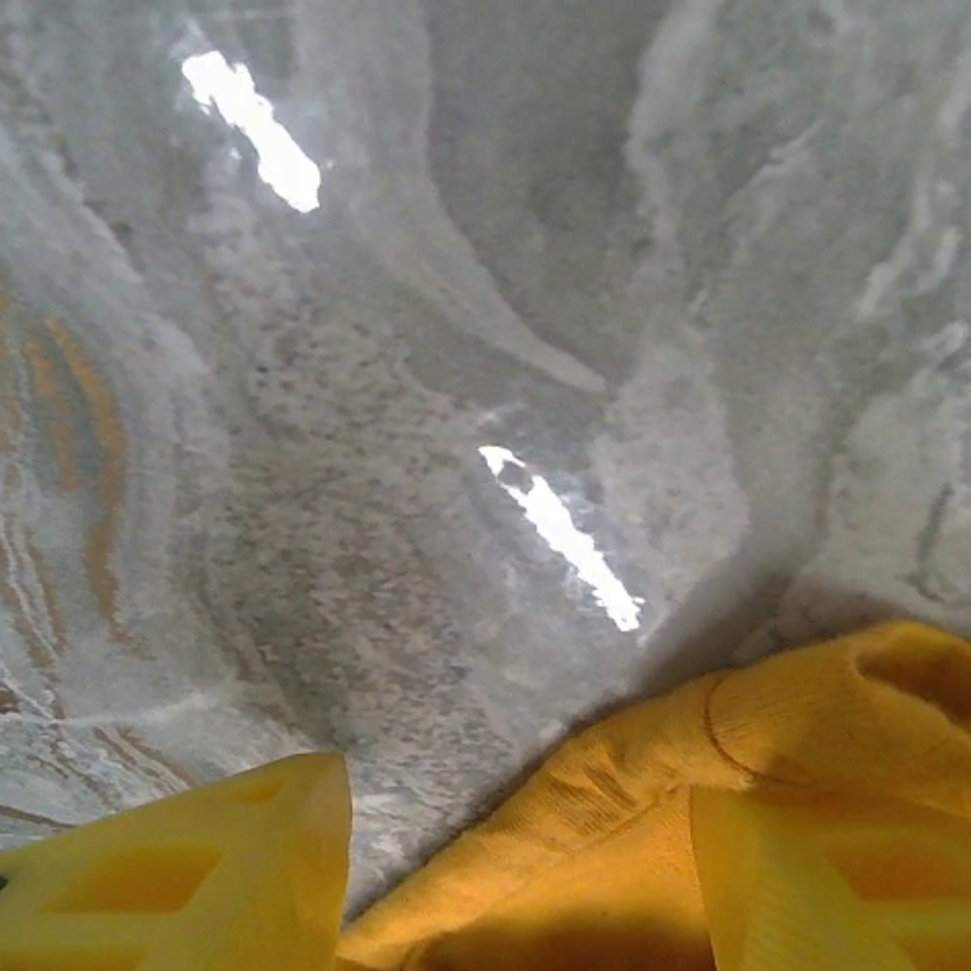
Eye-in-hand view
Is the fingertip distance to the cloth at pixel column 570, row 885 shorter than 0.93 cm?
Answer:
no
